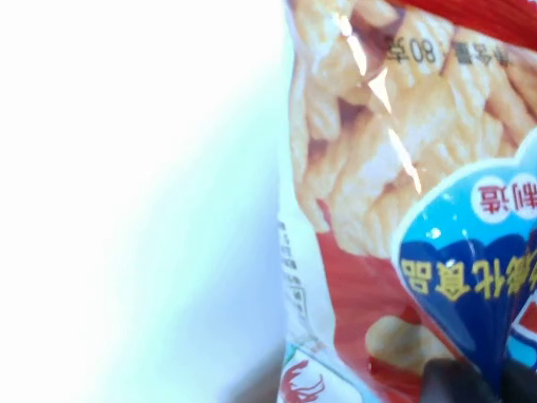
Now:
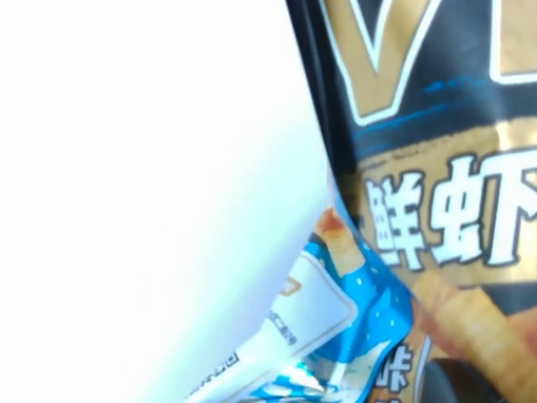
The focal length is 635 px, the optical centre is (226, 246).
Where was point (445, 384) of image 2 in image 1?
on the gripper
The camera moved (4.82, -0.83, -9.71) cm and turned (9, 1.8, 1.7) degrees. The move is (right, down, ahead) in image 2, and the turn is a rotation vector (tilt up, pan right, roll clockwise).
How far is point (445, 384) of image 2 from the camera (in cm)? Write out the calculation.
In image 1: it moves with the camera, so can't triangulate
Depth ≈ 10.0 cm
